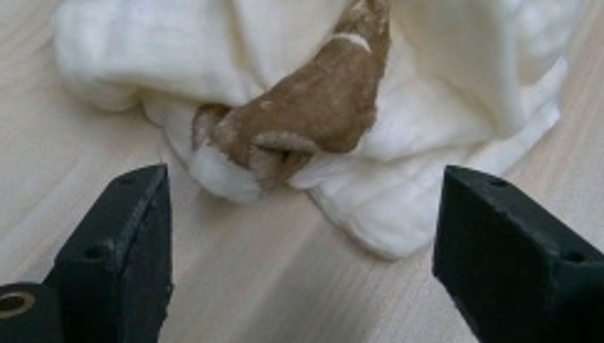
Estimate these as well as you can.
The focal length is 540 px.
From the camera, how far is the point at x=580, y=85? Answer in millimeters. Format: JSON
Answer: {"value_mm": 168}
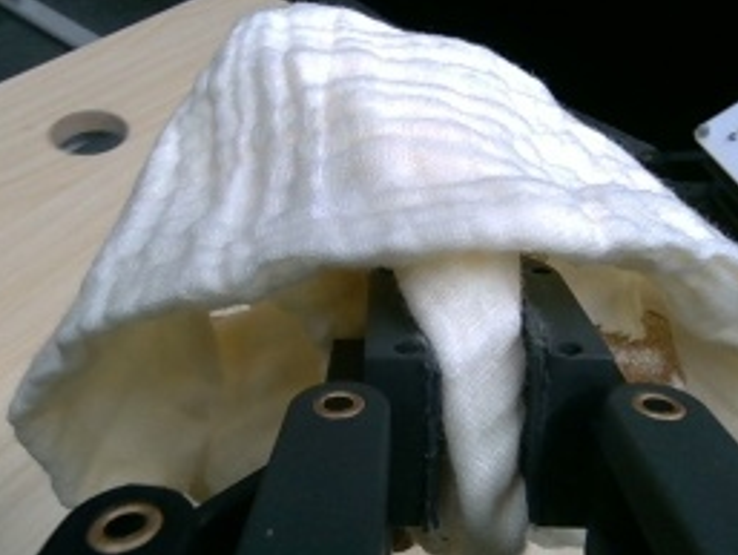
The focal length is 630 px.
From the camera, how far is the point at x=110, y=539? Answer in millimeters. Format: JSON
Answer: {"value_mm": 58}
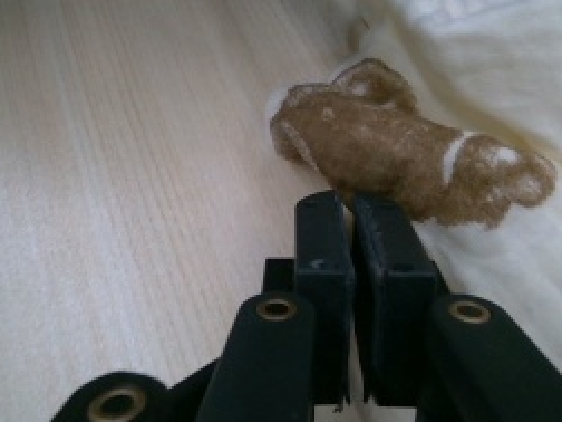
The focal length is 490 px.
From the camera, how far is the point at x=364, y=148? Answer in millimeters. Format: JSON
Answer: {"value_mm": 91}
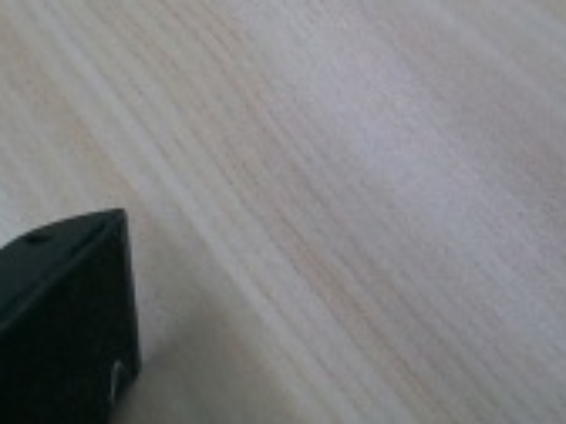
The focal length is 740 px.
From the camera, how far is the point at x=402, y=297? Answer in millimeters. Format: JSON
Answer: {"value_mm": 102}
